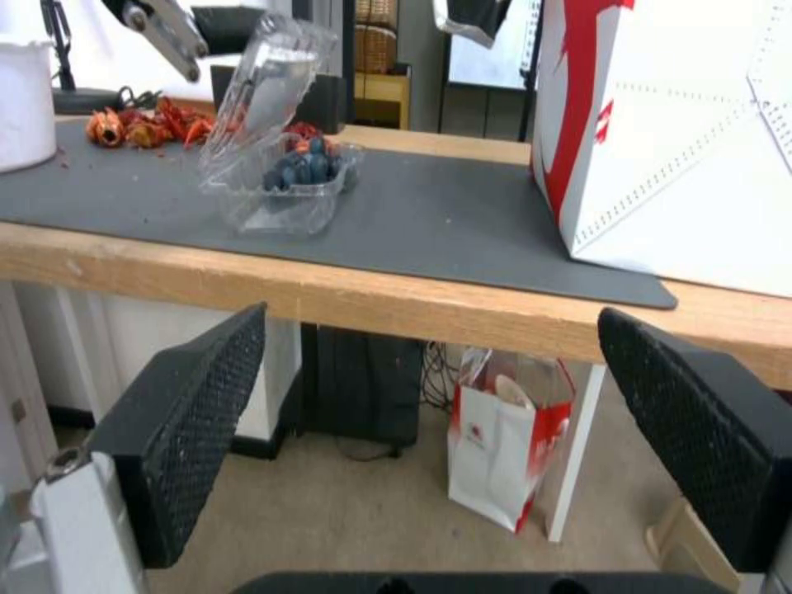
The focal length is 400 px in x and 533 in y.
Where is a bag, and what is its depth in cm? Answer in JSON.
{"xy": [512, 401], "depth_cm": 103.9}
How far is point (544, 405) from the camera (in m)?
1.118
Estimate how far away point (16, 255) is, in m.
0.283
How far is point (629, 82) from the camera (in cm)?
28.8
